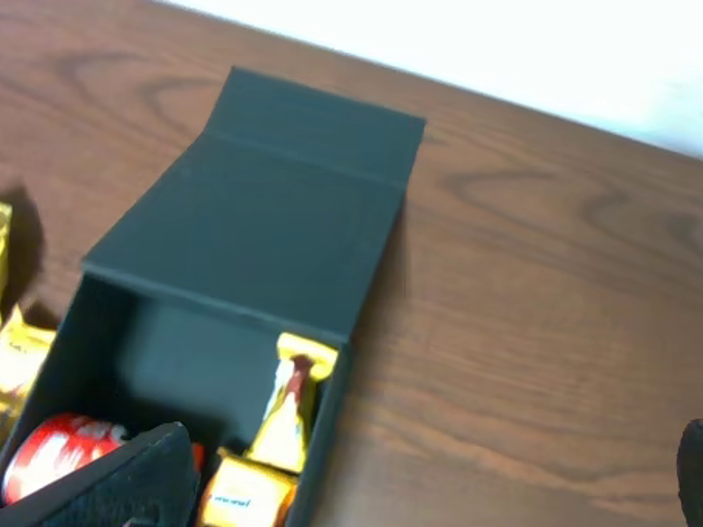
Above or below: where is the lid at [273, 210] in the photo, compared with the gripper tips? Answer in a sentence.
In the photo, the lid at [273, 210] is above the gripper tips.
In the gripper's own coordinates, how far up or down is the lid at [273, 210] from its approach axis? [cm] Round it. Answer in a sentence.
The gripper should go 6 centimeters down.
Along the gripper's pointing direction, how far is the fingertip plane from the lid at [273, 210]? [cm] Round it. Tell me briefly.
34 centimeters in the pointing direction.
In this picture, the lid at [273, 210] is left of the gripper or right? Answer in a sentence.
Pretty sure it's left.
